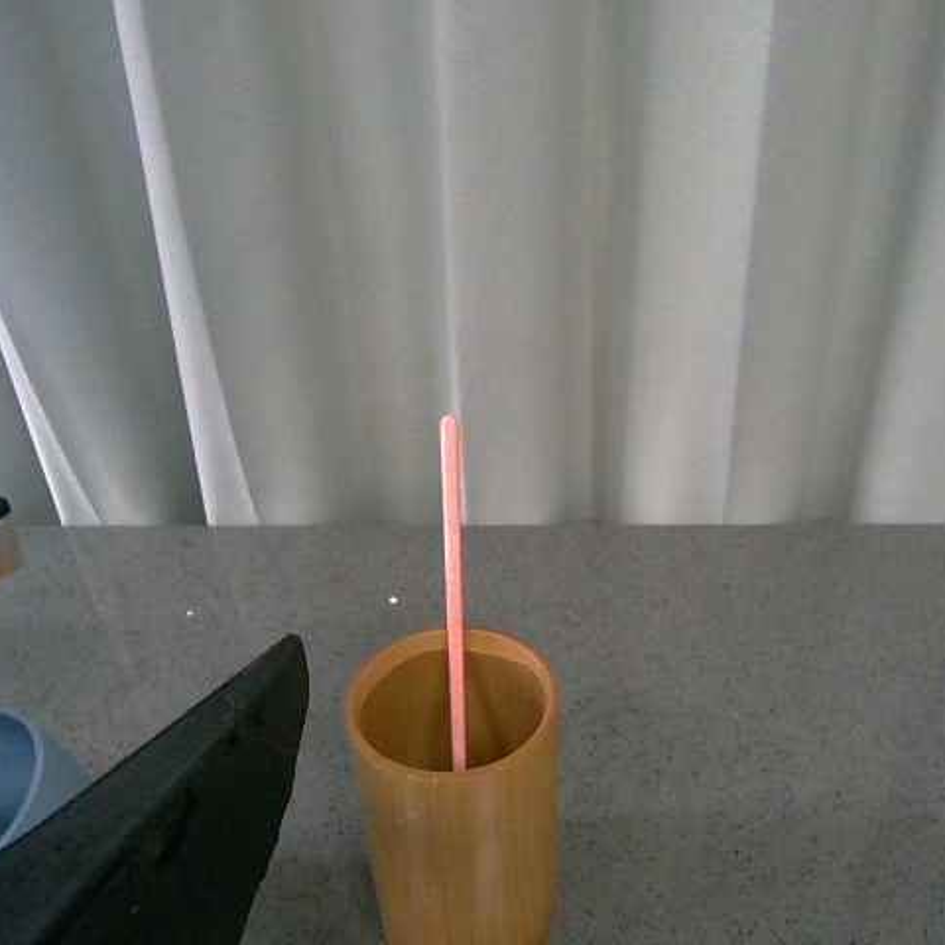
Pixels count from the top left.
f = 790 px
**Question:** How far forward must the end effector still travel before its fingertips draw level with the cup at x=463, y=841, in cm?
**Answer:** Roughly 10.2cm.

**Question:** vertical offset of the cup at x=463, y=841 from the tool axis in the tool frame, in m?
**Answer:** Down by 0.183m.

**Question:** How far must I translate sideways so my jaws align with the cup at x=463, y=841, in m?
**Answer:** Left by 0.040m.

